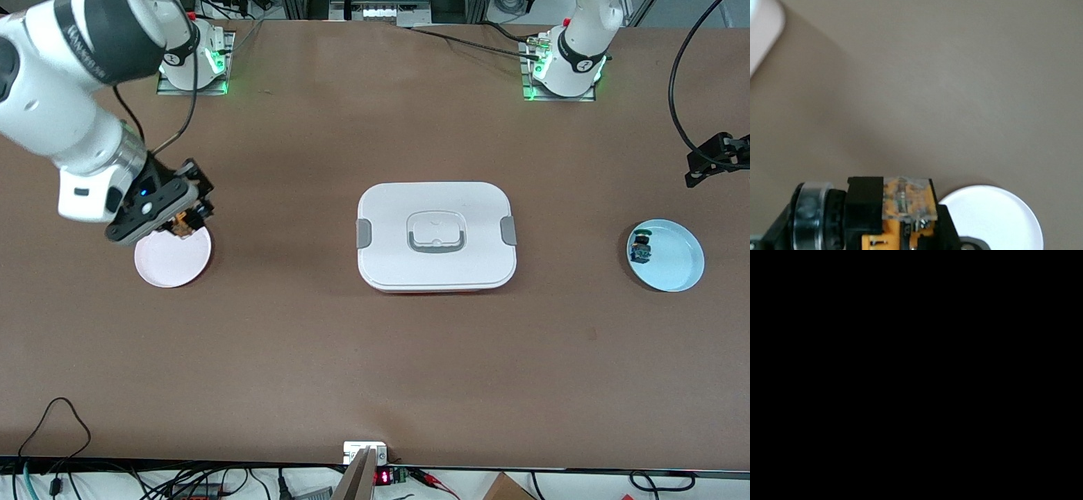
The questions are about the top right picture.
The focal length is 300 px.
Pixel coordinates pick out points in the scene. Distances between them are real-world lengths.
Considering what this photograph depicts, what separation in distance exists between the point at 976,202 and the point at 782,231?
0.419m

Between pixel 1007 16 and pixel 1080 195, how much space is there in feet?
1.021

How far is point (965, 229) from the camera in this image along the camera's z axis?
0.510m

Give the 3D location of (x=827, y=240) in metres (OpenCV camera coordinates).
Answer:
(-0.038, 0.050, 0.128)

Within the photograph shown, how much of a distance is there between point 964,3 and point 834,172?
1.178 ft

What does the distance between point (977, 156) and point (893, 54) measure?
218 millimetres

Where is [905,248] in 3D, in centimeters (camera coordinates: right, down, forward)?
(-0.5, 5.1, 12.6)

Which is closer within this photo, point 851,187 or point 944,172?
point 851,187

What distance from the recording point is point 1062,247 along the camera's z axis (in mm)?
512

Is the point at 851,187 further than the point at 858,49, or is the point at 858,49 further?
the point at 858,49

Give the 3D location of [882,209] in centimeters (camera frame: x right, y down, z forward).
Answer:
(-1.5, 3.6, 12.8)

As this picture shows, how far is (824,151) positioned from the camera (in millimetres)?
507

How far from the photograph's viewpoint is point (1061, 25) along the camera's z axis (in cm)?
48.8

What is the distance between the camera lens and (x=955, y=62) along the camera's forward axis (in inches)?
19.45

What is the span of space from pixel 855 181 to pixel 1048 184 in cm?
43.7

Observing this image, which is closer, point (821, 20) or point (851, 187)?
point (851, 187)

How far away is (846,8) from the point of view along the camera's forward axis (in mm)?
490

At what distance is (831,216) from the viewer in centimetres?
12.9

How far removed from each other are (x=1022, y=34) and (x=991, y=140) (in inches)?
6.99

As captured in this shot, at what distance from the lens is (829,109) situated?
19.77 inches

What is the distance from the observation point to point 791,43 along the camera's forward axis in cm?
49.5
